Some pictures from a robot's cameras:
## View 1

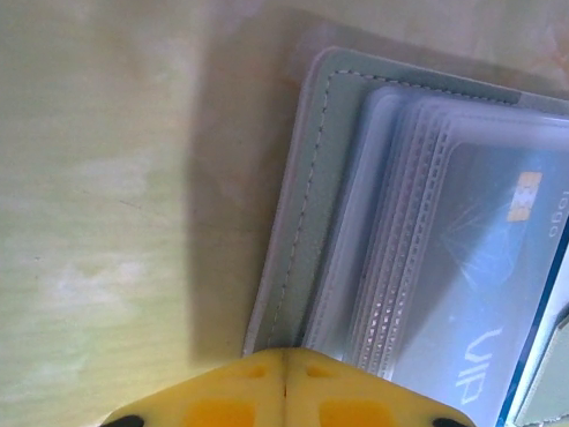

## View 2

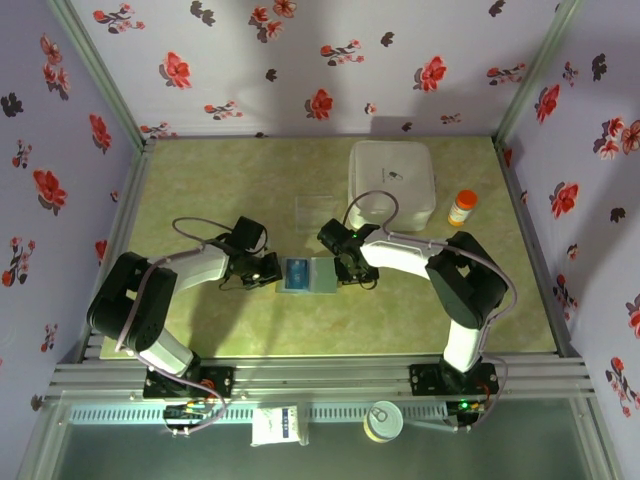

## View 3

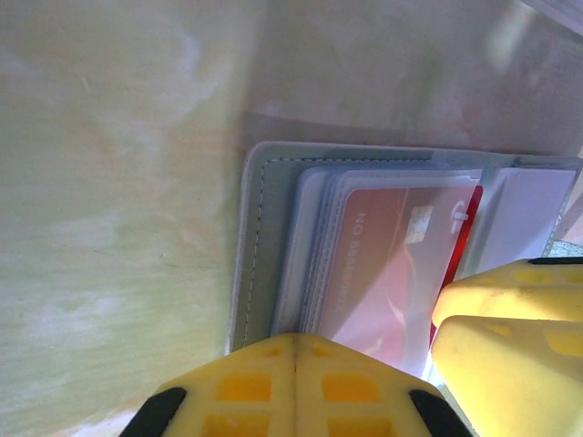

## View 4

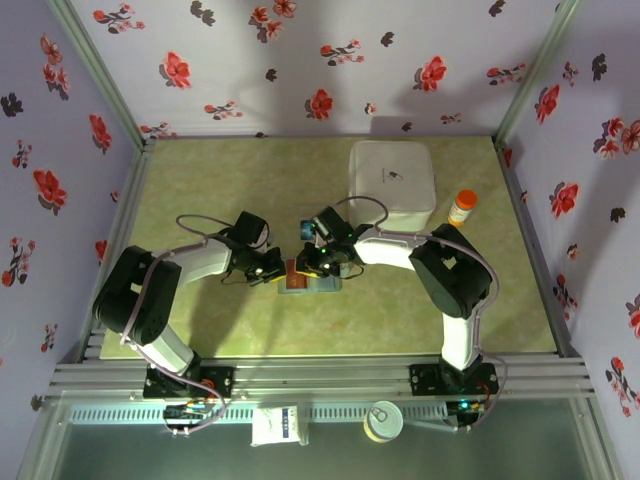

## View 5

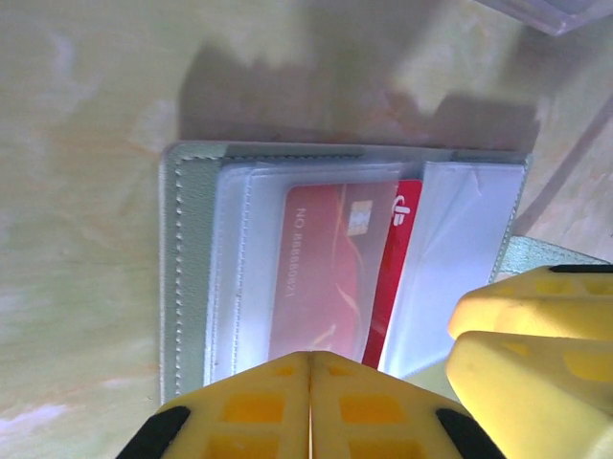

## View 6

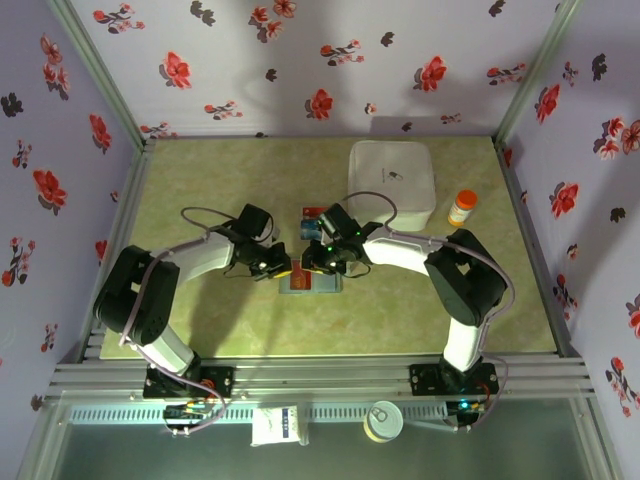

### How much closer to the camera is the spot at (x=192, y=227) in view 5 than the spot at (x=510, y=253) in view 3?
5.6 centimetres

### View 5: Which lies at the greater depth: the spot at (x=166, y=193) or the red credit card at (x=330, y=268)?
The red credit card at (x=330, y=268)

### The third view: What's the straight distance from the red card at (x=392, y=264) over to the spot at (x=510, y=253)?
7.4 centimetres

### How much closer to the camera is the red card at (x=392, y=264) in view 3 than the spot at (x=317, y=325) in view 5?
2.1 centimetres

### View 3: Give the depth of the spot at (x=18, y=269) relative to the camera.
6.1 centimetres

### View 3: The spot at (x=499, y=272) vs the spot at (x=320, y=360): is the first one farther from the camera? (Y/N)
Y

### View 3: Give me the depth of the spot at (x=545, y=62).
12.3 centimetres

